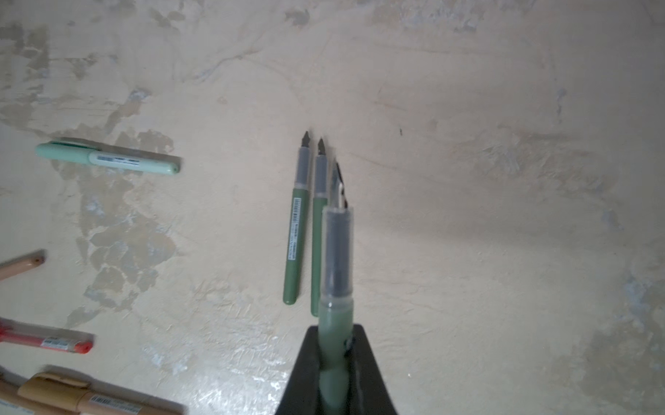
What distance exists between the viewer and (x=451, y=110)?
186 millimetres

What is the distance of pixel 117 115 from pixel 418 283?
29.7 centimetres

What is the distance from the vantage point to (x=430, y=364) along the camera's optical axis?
0.560 ft

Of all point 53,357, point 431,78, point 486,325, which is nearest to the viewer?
point 486,325

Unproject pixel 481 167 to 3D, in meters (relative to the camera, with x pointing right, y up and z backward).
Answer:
(0.109, 0.028, -0.179)

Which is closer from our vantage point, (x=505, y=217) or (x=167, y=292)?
(x=505, y=217)

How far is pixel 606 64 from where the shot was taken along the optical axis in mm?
174

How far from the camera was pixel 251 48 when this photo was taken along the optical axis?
0.709ft

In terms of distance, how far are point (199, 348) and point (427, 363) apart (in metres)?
0.171

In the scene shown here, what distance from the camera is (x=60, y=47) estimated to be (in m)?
0.248

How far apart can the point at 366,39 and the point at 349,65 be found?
2.5 centimetres

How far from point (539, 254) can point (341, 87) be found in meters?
0.184

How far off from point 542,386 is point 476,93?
0.193 meters

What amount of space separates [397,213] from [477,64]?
12.5cm

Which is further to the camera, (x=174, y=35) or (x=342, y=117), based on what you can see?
(x=174, y=35)

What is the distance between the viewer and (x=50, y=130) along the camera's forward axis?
23.9 cm

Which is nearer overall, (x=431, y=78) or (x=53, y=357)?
(x=431, y=78)

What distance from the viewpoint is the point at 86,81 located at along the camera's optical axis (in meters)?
0.239

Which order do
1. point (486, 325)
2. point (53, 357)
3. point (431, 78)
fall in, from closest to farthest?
point (486, 325)
point (431, 78)
point (53, 357)

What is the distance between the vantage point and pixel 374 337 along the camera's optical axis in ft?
0.583

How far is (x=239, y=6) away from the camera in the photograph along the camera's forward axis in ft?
0.729

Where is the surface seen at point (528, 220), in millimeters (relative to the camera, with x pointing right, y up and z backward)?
(137, -8, -171)

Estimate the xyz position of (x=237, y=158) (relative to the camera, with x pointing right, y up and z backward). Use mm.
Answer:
(-80, 39, -207)
